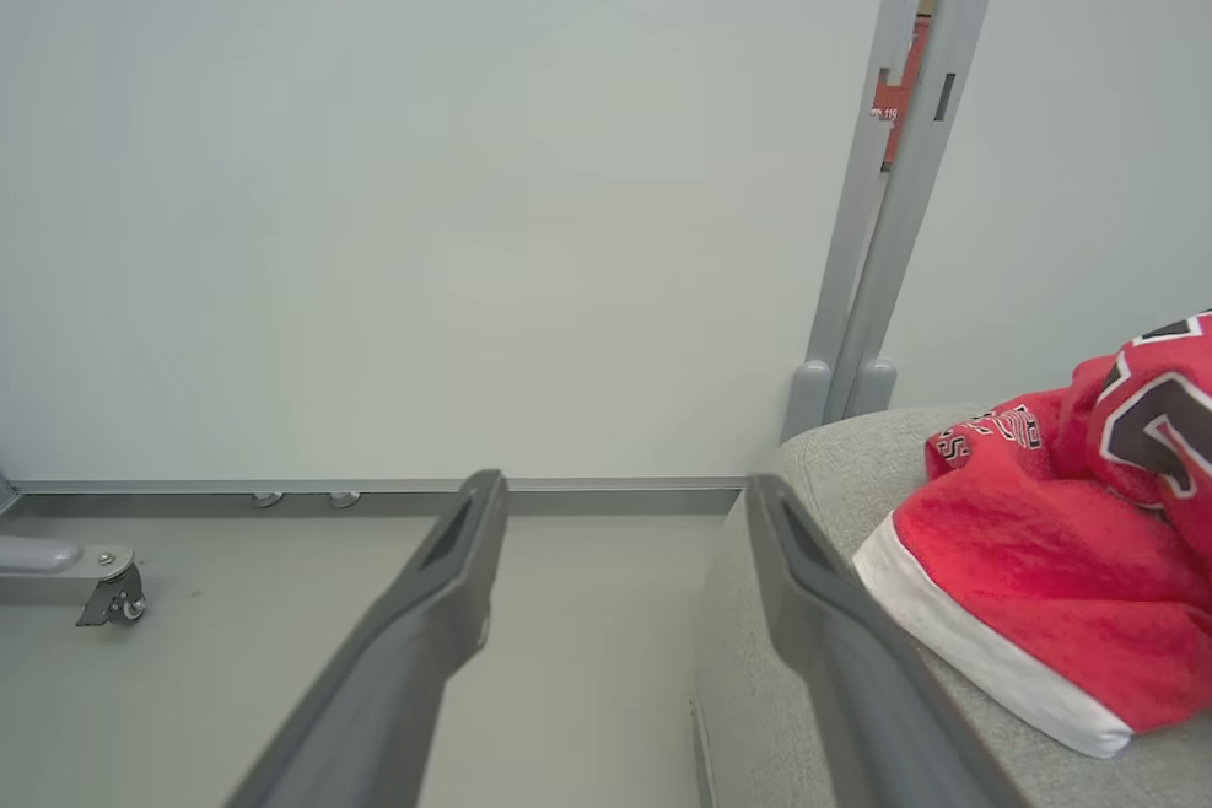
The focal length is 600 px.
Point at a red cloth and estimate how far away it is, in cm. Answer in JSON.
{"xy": [1148, 523], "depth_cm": 19.1}
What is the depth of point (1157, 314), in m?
0.595
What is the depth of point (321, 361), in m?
0.614
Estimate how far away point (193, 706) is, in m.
0.560
